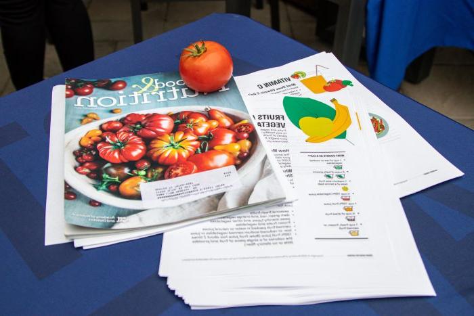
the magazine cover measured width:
22.0 cm
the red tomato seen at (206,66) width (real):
6.4 cm
